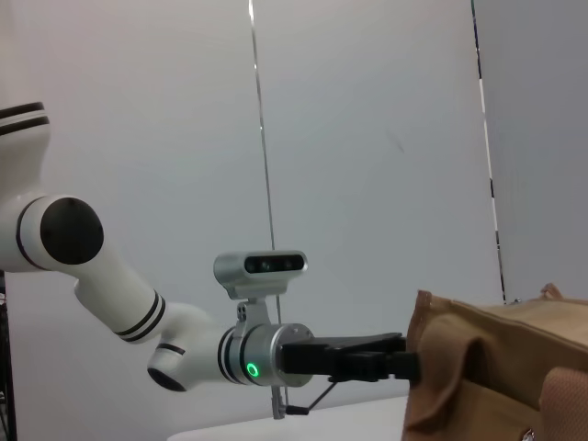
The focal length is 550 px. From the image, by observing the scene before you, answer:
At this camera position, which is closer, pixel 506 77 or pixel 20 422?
pixel 20 422

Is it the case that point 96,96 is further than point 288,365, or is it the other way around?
point 96,96

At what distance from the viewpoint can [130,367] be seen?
2.795 feet

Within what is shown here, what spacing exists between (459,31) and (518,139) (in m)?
0.229

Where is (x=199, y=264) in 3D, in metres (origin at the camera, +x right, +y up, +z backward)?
(-0.159, -0.067, -0.881)

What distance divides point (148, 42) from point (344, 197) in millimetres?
399

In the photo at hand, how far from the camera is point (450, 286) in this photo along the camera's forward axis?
0.976 m

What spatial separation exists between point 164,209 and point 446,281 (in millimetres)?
495

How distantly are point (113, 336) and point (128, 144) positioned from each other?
0.968 ft

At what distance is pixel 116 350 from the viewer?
84.9cm

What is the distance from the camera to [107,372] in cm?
84.4

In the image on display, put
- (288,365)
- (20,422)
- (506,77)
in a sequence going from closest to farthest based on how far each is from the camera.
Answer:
1. (288,365)
2. (20,422)
3. (506,77)

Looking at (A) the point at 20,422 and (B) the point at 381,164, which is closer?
(A) the point at 20,422

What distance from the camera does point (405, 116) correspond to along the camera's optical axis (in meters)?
0.973

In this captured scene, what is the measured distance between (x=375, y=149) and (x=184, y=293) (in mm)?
400

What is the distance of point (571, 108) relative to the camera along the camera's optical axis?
817 millimetres

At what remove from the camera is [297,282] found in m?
0.916

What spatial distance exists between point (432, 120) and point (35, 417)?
2.592 feet

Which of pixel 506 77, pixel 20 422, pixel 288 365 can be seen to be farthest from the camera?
pixel 506 77

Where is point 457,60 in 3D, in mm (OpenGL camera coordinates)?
(279, 288, -999)

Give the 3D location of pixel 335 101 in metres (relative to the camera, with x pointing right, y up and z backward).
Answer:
(0.060, 0.204, -0.946)

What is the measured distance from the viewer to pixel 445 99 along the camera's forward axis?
0.990 meters

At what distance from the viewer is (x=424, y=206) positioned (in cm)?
97.4
